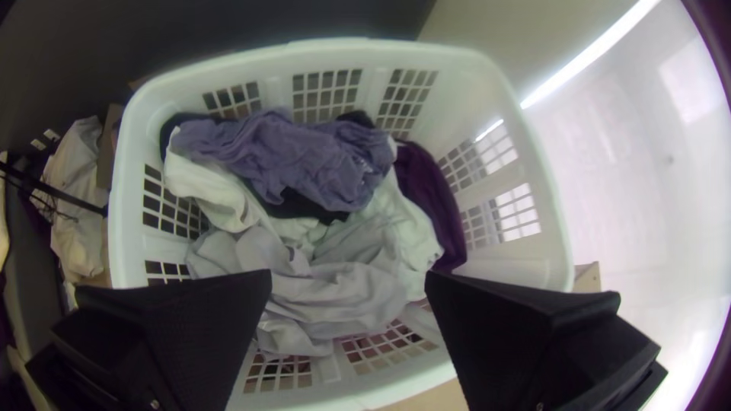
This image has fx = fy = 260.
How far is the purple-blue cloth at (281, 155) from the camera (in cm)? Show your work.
True size ≈ 12.7 cm
Edges: (273, 205), (288, 116)
Size in pixels = √((288 - 273)² + (205 - 116)²) = 90 px
Depth = focal length · true size / size in pixels = 260 · 12.7 / 90 = 36.7 cm
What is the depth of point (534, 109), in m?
0.505
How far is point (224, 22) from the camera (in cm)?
64.4
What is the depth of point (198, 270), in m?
0.314
